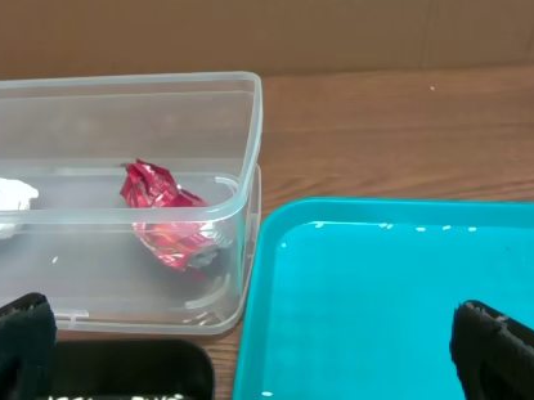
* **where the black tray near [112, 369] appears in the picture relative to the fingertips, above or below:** below
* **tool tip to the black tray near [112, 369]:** 176 millimeters
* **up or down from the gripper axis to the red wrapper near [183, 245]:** down
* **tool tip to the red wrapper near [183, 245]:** 141 millimeters
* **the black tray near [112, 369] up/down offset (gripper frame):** down by 130 millimeters
